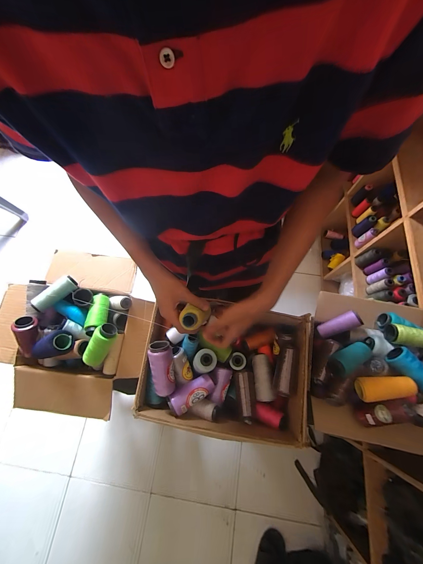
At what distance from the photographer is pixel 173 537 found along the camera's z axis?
97.1 centimetres

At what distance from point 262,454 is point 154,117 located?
136.3cm

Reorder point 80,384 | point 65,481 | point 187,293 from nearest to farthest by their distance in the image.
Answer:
1. point 187,293
2. point 80,384
3. point 65,481

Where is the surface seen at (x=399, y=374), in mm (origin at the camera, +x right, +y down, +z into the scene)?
(421, 207, 505)

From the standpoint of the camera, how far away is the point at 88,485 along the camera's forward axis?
3.644 feet

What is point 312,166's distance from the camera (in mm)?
229

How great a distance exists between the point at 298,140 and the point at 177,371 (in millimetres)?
509

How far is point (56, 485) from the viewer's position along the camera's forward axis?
1086 millimetres

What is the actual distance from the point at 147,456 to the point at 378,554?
3.003 ft

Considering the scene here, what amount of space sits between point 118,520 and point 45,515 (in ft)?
1.11

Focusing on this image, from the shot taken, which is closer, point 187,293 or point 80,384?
point 187,293

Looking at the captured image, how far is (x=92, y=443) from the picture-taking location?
44.13 inches

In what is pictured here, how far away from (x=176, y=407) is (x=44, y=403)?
1.166ft

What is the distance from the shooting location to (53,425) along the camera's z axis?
1121 mm

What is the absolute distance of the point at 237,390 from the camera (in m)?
0.57

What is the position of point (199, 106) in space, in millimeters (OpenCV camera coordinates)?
(-9, -142, 183)

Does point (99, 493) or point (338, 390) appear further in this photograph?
point (99, 493)

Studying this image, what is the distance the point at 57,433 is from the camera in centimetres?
111.8

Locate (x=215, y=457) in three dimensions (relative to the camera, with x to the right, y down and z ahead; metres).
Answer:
(0.018, 0.857, 1.104)

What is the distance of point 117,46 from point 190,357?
0.56m

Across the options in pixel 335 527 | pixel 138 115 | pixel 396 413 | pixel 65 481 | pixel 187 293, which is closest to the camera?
pixel 138 115

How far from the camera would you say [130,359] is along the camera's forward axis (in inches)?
23.89

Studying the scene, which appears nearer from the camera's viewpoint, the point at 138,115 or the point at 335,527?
the point at 138,115
